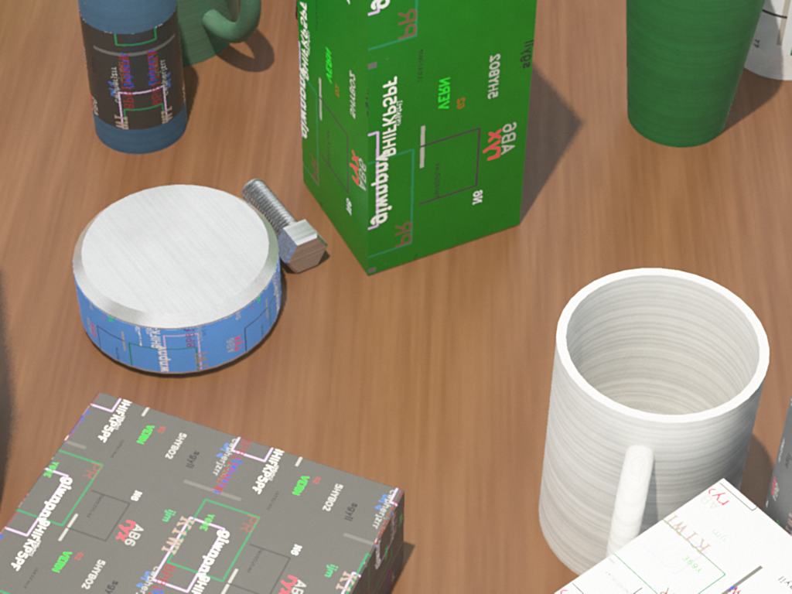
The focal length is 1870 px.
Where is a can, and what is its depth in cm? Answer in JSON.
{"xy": [178, 278], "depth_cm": 75.8}
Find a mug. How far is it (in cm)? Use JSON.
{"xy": [650, 369], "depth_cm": 71.0}
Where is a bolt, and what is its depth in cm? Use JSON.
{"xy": [287, 230], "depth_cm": 80.3}
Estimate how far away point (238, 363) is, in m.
0.773
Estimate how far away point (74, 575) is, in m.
0.644
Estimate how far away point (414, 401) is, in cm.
75.9
